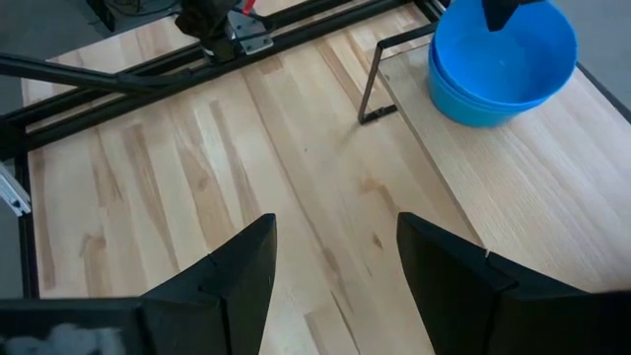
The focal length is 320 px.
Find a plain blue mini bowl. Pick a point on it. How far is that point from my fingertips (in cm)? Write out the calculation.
Where the fingertips would meet: at (344, 231), depth ≈ 10.9 cm
Plain blue mini bowl: at (509, 65), depth ≈ 30.8 cm
Ahead = object depth − fingertip depth = 30.8 − 10.9 = 19.9 cm
Right of the fingertips ≈ 17.9 cm
Down from the fingertips ≈ -12.6 cm
Total distance = √(ahead² + right² + down²) = √(19.9² + 17.9² + (-12.6)²) = 29.6 cm
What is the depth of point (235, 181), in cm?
47.9
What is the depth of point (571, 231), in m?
0.279
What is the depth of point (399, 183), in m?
0.462
